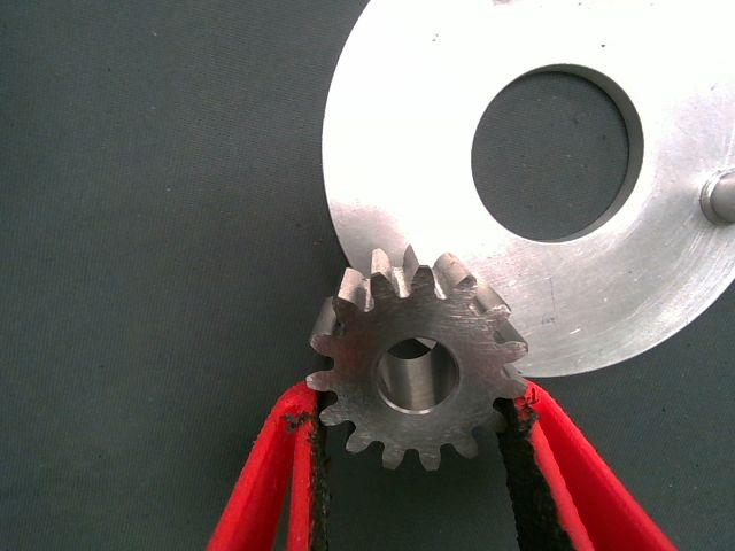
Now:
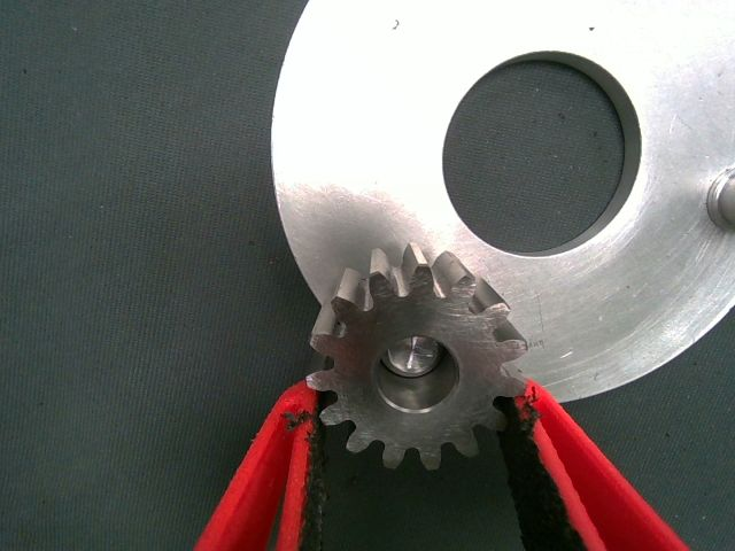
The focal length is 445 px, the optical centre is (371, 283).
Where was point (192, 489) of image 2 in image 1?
[233, 449]
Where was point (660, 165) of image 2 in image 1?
[660, 166]
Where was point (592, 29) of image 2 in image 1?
[603, 46]
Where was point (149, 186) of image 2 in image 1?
[211, 172]
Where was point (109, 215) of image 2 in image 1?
[174, 197]
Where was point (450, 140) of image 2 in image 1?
[478, 140]
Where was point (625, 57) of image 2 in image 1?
[631, 71]
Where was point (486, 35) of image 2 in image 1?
[512, 49]
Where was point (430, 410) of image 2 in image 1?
moved
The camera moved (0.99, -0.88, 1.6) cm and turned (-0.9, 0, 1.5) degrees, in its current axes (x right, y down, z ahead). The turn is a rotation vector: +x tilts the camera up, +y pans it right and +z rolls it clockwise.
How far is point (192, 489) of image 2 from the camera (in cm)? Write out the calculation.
Same point in image 1: (233, 449)
Lens distortion: small
Corrected for the turn = (233, 449) rotated by (0.9, 0, -1.5) degrees = (238, 445)
Parallax in x = 238 - 192 = 46 px
Pixels from centre = 238 - 371 = -133 px
Depth = (focal length × move right - pixels from centre × move ahead) / parallax = (445 × 0.99 - (-133) × 1.6) / 46 = (440.55 - (-212.8)) / 46 = 653.35 / 46 = 14.2 cm
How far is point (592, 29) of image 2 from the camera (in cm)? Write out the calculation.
Same point in image 1: (603, 46)
Lens distortion: small
Corrected for the turn = (603, 46) rotated by (0.9, 0, -1.5) degrees = (599, 31)
Parallax in x = 599 - 592 = 7 px, too small to triangulate
Depth ≈ 10.5 cm
